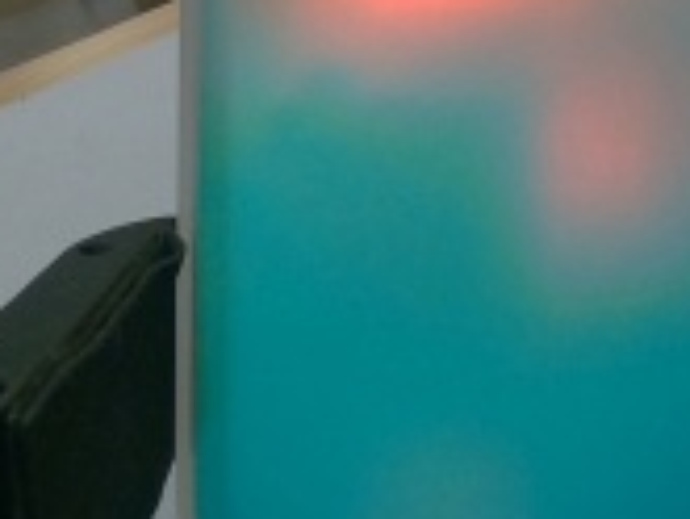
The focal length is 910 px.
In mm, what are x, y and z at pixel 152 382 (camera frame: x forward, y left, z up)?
(90, 18, -12)

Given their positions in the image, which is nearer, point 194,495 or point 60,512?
point 60,512

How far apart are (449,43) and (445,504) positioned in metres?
0.047

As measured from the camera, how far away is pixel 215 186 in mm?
94

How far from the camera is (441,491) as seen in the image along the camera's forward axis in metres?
0.093

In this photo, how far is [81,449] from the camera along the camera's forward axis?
7.6cm

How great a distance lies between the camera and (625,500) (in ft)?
0.296

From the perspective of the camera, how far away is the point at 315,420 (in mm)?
95

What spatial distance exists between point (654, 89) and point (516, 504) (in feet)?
0.145

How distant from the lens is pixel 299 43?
0.092 meters

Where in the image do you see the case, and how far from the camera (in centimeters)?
[541,219], 9.1 centimeters

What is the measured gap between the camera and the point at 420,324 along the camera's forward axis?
0.305 ft

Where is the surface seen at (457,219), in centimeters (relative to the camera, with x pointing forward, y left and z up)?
(9.2, -1.2, 0.4)

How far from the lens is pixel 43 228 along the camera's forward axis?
32.8 cm

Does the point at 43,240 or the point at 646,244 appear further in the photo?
the point at 43,240

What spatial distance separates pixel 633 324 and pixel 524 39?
31 millimetres

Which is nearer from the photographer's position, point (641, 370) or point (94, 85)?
point (641, 370)
